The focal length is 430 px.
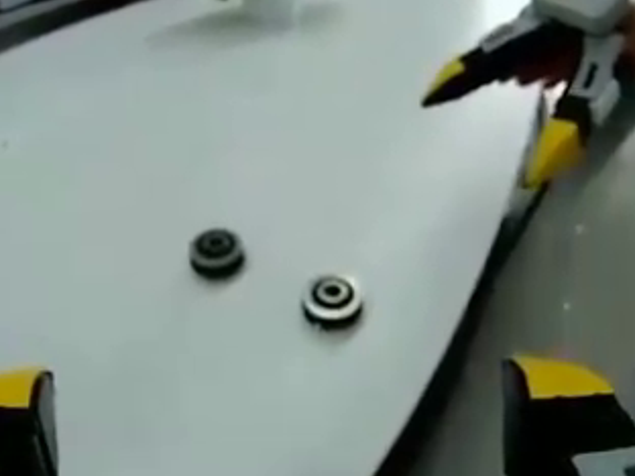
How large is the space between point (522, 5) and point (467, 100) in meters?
0.869

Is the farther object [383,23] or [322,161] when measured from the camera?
[383,23]

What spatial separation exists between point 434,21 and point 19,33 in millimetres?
2383

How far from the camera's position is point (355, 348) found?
286 mm

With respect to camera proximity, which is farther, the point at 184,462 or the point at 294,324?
the point at 294,324

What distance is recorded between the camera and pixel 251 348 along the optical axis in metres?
0.285

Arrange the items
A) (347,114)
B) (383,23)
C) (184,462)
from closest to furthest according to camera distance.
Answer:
(184,462) → (347,114) → (383,23)

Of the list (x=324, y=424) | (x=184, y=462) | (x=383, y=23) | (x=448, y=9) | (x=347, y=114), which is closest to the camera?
(x=184, y=462)

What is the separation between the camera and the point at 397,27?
0.839 m

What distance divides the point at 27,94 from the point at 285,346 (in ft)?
2.223

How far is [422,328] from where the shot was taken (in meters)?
0.299

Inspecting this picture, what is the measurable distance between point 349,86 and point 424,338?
0.420 m

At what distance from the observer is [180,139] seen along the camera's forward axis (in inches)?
19.16

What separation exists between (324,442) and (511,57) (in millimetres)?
295

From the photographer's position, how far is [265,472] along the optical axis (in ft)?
0.729

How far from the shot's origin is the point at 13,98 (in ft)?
1.994

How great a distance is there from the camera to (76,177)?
16.74 inches

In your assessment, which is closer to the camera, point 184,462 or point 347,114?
point 184,462

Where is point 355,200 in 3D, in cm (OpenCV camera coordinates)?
(3.5, -3.5, 40.2)

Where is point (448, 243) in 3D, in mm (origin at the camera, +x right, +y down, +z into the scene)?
(112, 7, 360)

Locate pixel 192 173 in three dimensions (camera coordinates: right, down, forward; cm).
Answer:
(-13.0, -6.5, 43.4)

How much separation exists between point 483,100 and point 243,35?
0.498m

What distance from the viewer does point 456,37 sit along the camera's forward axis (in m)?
0.800
